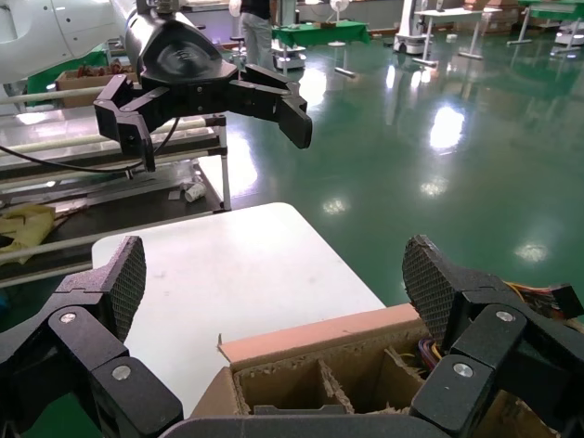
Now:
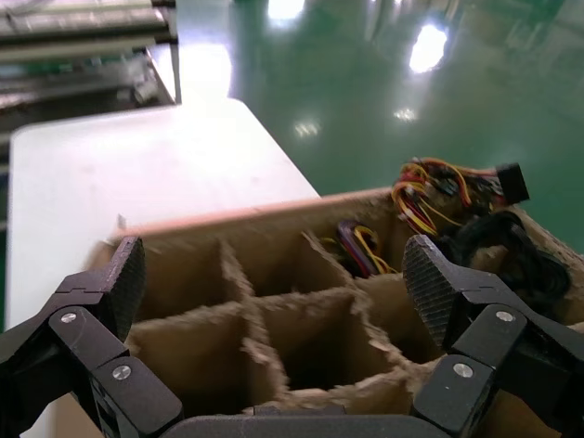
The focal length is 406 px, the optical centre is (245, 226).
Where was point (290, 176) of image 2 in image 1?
[344, 277]
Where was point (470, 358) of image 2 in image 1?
on the gripper
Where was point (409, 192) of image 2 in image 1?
hidden
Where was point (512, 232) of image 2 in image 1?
hidden
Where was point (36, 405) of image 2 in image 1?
on the gripper
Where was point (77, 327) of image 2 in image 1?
on the gripper
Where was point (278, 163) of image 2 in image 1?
[334, 266]
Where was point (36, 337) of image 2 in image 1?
on the gripper
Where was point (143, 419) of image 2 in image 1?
on the gripper
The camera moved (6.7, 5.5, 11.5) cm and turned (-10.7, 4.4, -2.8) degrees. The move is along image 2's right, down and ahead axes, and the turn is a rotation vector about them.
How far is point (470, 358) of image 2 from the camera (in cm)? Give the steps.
Match in image 1: it moves with the camera, so can't triangulate
Depth by eye ~ 8.3 cm
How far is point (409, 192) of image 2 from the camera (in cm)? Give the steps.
Match in image 1: hidden, so can't triangulate
Depth by eye ~ 39.1 cm
